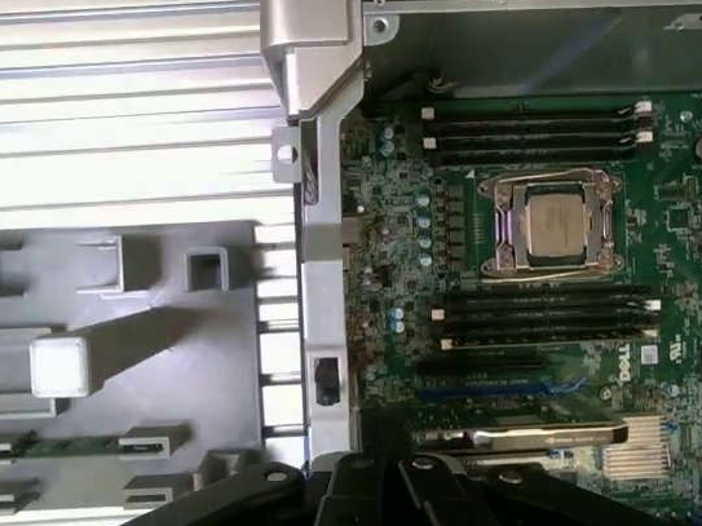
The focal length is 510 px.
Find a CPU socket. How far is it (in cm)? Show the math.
Position in the image: (553, 215)
Edge pixels: (495, 226), (611, 222)
Apparent size = √((611 − 495)² + (226 − 222)²) = 116 px
True size ≈ 8.1 cm
Distance from the camera = focal length × true size ÷ apparent size = 510 × 8.1 ÷ 116 = 35.6 cm
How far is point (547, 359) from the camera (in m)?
0.361
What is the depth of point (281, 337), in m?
0.380
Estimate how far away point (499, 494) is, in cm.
9.7
